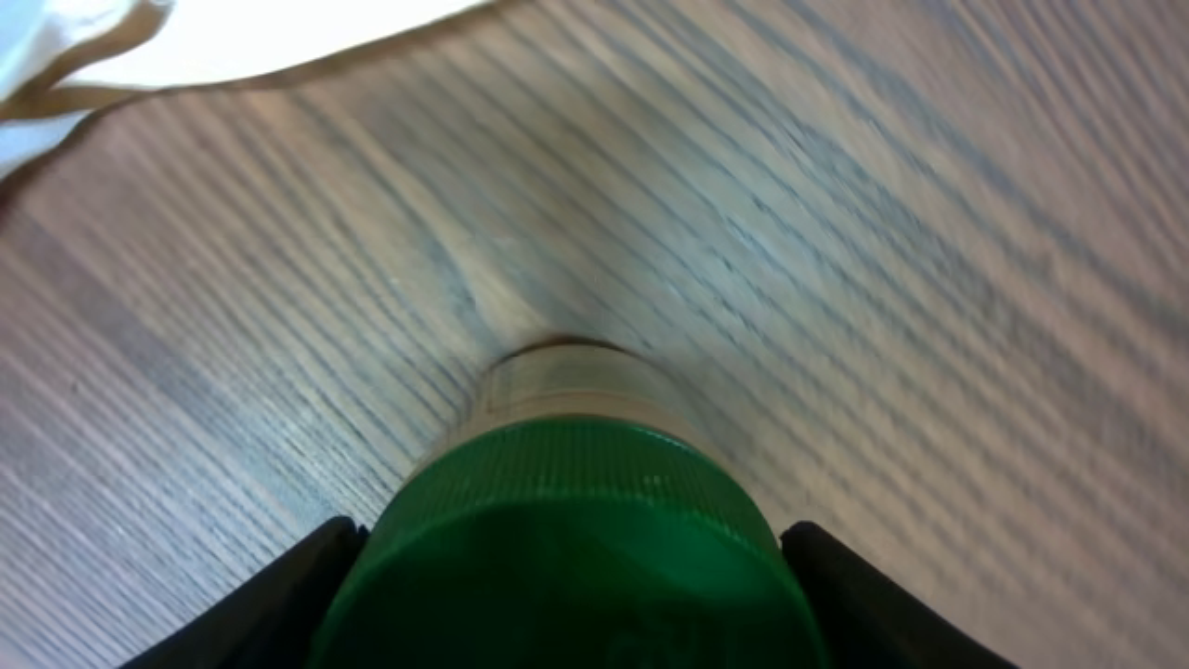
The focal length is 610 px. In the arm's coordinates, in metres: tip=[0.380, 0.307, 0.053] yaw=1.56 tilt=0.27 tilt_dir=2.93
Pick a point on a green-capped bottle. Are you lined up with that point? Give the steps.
Green-capped bottle: pixel (578, 511)
Where the gripper would land: (587, 553)
Offset right in the picture ≈ -0.002 m
Offset up in the picture ≈ 0.019 m
Picture right, in the arm's axes = (cos(yaw), sin(yaw)) = (cos(1.56), sin(1.56)) = (0.011, 1.000)
Picture up, in the arm's axes = (-sin(yaw), cos(yaw)) = (-1.000, 0.011)
Move = offset right * picture right + offset up * picture up = -0.002 * (0.011, 1.000) + 0.019 * (-1.000, 0.011) = (-0.019, -0.002) m
New position = tip + move = (0.380, 0.307) + (-0.019, -0.002) = (0.361, 0.305) m
Distance to move = sqrt((-0.019)^2 + (-0.002)^2) = 0.019 m
Lined up (within 0.02 m)? 0.019 < 0.02, so yes
